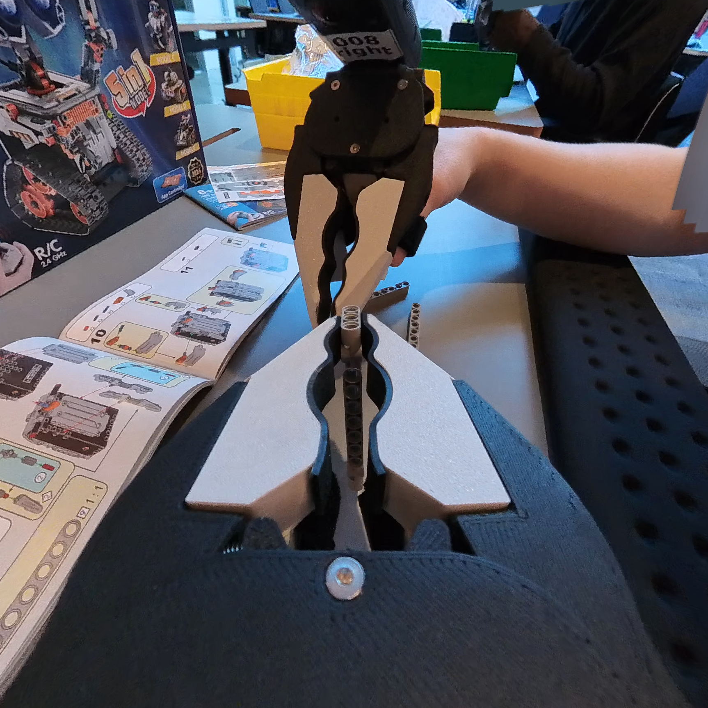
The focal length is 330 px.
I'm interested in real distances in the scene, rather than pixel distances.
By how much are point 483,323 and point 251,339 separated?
188 mm

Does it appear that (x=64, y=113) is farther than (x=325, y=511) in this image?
Yes

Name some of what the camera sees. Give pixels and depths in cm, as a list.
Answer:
- black perforated mat (642, 423): 19.0 cm
- grey angled beam (352, 415): 13.9 cm
- open instruction booklet (89, 381): 19.1 cm
- kit box (67, 104): 26.6 cm

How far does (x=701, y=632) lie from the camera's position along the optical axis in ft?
0.41

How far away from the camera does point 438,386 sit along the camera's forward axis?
0.308 feet

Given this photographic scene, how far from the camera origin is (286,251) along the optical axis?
33.5 cm

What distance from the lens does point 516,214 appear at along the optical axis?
291 millimetres

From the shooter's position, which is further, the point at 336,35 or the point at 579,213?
the point at 579,213

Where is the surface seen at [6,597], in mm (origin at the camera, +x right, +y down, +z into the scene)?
(-141, 99, 137)

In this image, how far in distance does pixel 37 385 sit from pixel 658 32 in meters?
1.19

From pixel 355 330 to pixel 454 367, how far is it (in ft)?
0.46

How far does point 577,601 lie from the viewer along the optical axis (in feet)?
0.17

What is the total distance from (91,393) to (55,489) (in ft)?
0.17

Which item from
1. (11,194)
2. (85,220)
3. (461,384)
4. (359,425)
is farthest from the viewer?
(85,220)

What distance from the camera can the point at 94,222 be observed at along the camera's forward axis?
31.7 centimetres

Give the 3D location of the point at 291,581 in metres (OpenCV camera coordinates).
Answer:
(-0.009, 0.034, 0.051)

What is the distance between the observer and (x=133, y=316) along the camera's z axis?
0.25 metres

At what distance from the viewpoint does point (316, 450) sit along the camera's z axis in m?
0.08
